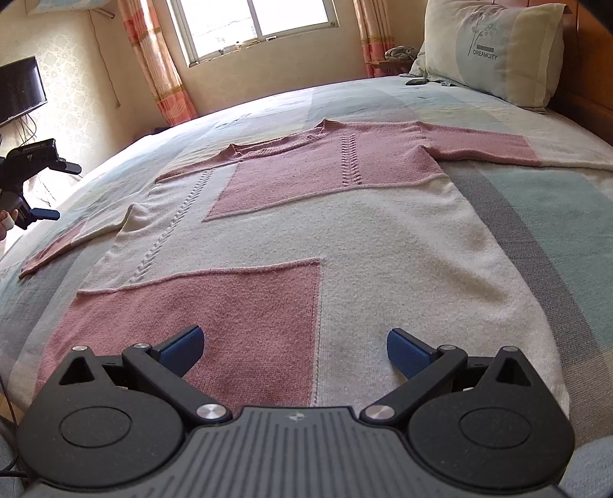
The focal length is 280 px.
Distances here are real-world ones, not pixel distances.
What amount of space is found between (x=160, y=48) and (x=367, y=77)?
5.958 ft

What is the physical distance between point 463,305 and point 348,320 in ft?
0.238

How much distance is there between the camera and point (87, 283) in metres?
0.280

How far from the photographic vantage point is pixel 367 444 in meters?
0.044

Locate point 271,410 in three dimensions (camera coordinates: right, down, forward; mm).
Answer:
(-5, 31, 55)

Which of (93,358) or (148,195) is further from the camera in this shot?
(148,195)

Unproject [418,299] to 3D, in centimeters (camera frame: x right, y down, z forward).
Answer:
(7.6, 2.2, 16.5)

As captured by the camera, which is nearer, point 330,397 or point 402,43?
point 330,397

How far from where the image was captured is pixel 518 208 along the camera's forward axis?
0.207 m

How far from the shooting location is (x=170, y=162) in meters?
0.617

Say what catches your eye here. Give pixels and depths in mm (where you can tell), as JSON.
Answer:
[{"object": "pillow", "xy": [494, 50]}, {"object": "window", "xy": [249, 23]}, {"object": "dark screen", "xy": [19, 88]}, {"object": "patchwork bedspread", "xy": [536, 199], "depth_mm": 207}]

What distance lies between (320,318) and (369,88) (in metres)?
1.016

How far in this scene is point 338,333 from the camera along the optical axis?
161 mm

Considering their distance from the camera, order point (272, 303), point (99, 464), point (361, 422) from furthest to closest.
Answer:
point (272, 303), point (361, 422), point (99, 464)

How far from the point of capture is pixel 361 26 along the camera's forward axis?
1.602 metres

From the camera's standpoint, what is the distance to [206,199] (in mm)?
367

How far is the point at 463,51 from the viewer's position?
569 mm

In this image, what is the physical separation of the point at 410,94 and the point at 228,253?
71.6 centimetres
